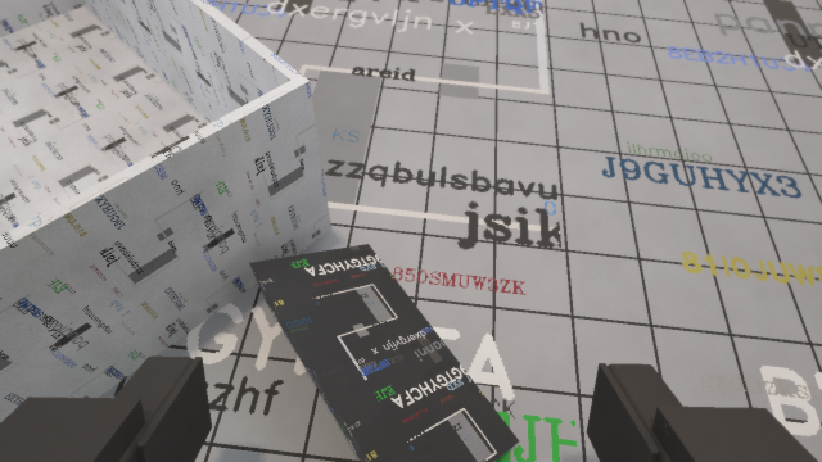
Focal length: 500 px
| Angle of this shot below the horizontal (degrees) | 55 |
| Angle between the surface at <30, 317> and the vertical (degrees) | 0 |
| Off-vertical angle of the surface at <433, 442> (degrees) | 60 |
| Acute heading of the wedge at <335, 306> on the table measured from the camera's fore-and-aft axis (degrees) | 39 |
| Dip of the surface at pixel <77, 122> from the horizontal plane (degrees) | 0 |
